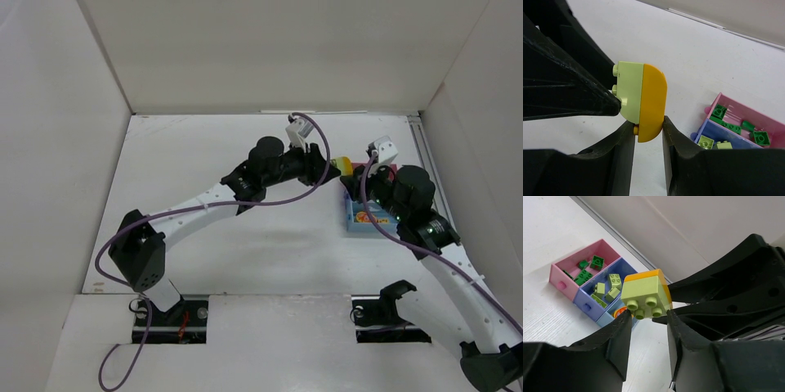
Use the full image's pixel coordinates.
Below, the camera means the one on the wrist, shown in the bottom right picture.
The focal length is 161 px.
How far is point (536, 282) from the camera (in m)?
0.367
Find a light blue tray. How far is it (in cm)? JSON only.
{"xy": [607, 318], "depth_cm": 36.4}
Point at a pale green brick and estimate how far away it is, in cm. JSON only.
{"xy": [644, 292], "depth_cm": 12.7}
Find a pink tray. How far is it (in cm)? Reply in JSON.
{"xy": [557, 276], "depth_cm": 35.0}
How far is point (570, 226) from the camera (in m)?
0.494
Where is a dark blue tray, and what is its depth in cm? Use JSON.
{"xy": [584, 304], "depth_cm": 36.9}
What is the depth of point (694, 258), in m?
0.608
